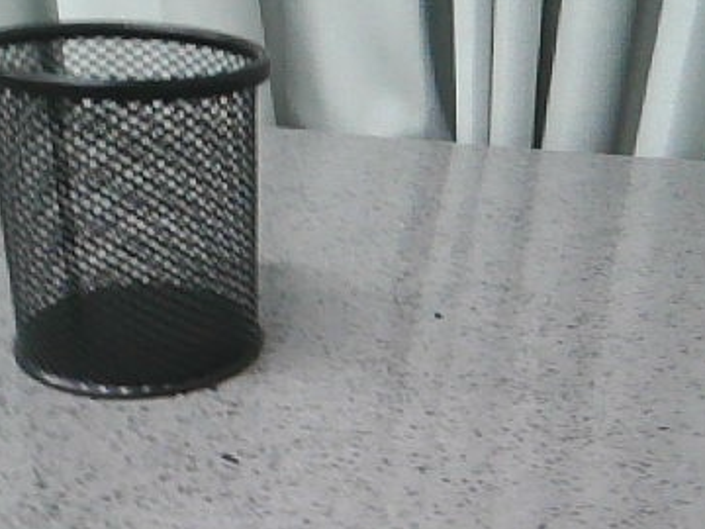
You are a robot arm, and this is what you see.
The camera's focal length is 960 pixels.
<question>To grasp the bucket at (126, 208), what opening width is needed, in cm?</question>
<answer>About 7 cm</answer>
